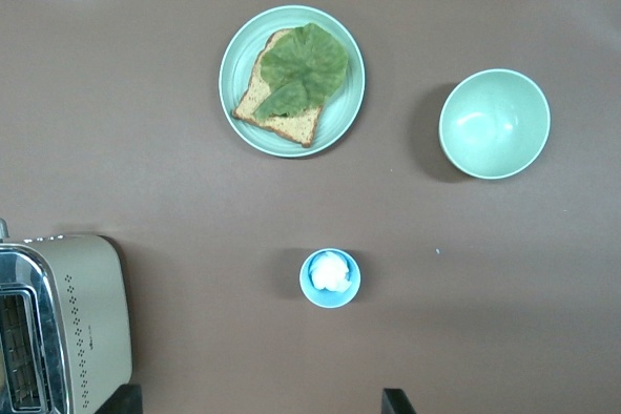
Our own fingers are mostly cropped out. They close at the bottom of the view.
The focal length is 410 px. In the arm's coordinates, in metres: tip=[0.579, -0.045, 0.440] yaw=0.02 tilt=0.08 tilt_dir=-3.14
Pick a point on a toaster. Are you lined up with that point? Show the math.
Toaster: at (49, 293)
Where the gripper would land: (305, 275)
Error right in the picture ≈ -0.283 m
Error up in the picture ≈ 0.000 m
Picture right, in the arm's axes = (cos(yaw), sin(yaw)) = (cos(0.02), sin(0.02)) = (1.000, 0.020)
Picture up, in the arm's axes = (-sin(yaw), cos(yaw)) = (-0.020, 1.000)
Move = error right × picture right + error up × picture up = -0.283 × (1.000, 0.020) + 0.000 × (-0.020, 1.000) = (-0.283, -0.006) m
New position = tip + move = (0.579, -0.045) + (-0.283, -0.006) = (0.296, -0.051) m
Distance to move = √((-0.283)² + (-0.006)²) = 0.283 m
Lined up (within 0.02 m)? 0.283 ≥ 0.02, so no
